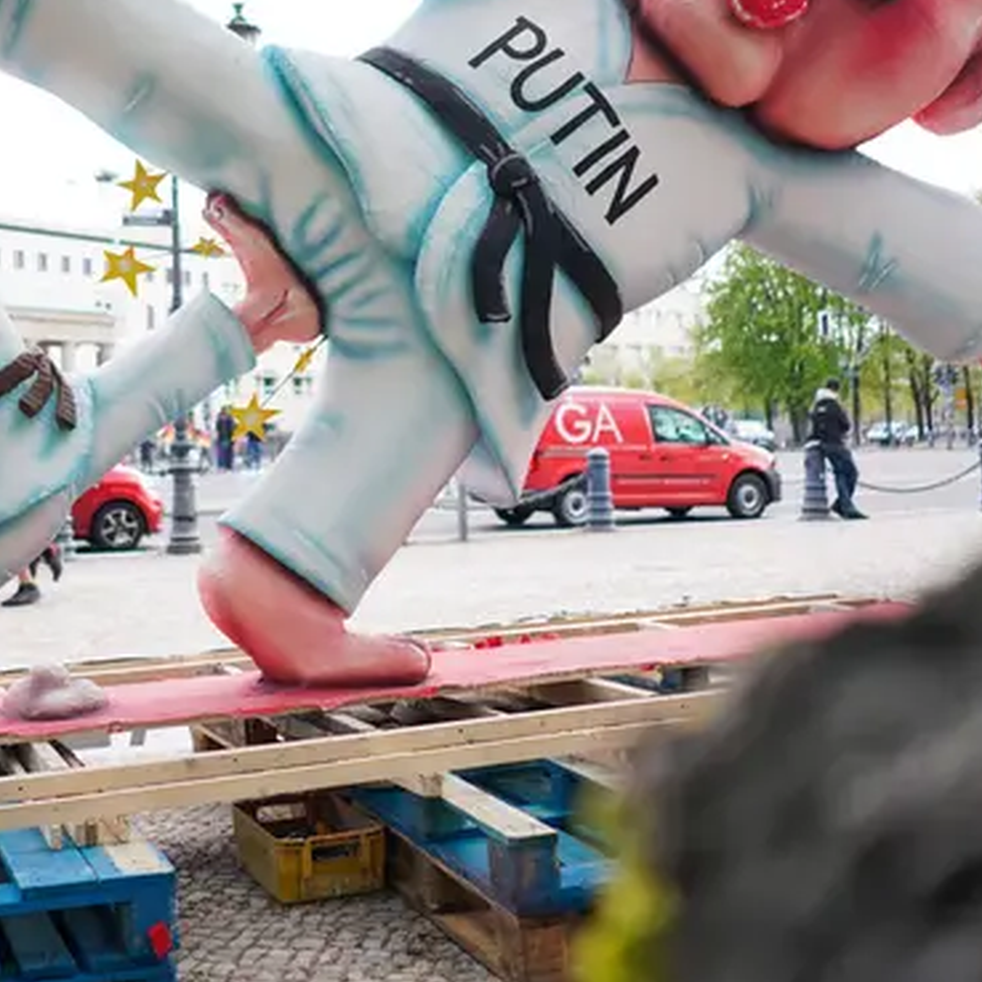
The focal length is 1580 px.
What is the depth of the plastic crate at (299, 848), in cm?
370.5
